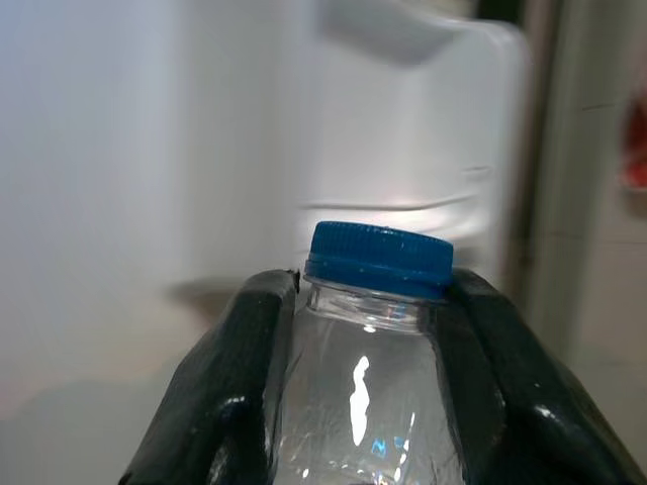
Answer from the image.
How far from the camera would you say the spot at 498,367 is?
Approximately 6.2 centimetres.
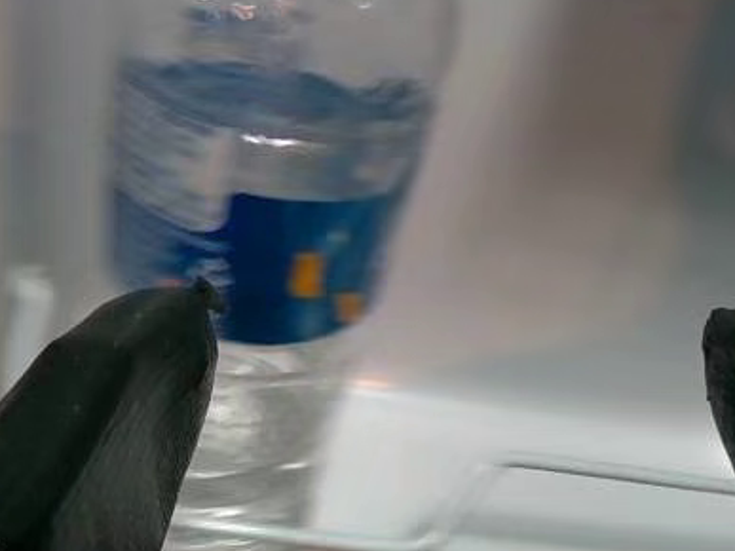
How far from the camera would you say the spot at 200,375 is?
Approximately 9.5 centimetres.
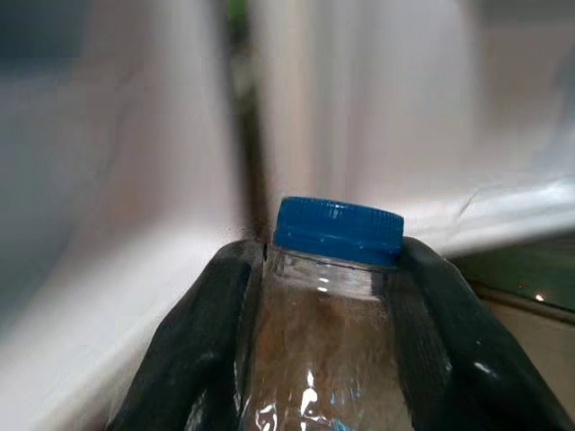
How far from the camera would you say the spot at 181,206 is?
Approximately 43.3 centimetres.
